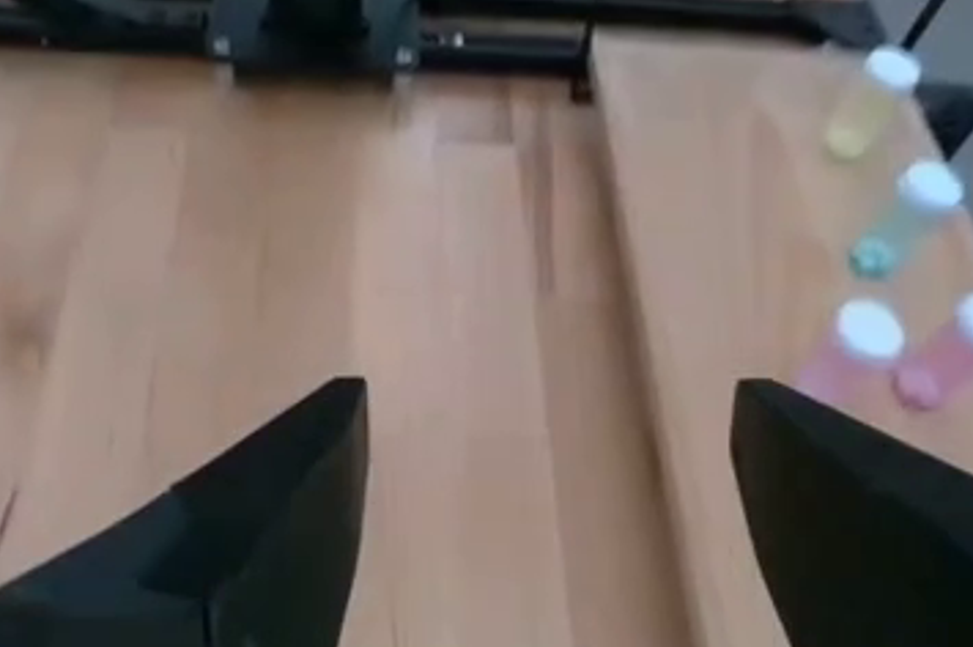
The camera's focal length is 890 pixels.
From the camera's view, which way, left or right, would the gripper need to slide to meet the white-capped bottle @ (933,190)?
[A] right
[B] left
A
With respect to the pale yellow bottle @ (878,91), does a leftward slide of the gripper in the camera image move it away from it or toward it?
[A] toward it
[B] away from it
B
Panning which way, left or right, would carry the white-capped bottle @ (933,190) out of view before it ever reaches the centre?
[A] right
[B] left
B
Sorting by position in the frame with the lowest in the image listed first, which of the white-capped bottle @ (933,190) or the pale yellow bottle @ (878,91) comes first?
[A] the pale yellow bottle
[B] the white-capped bottle
B
